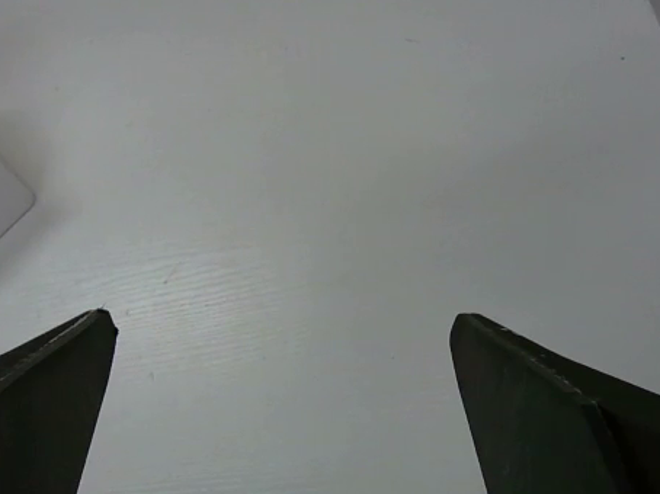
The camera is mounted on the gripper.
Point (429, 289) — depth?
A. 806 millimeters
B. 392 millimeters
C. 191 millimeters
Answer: B
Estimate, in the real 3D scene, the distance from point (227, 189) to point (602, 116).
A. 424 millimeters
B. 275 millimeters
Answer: B
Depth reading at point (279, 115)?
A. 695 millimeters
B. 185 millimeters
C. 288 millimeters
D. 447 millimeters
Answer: D
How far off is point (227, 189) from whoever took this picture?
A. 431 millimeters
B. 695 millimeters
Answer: A
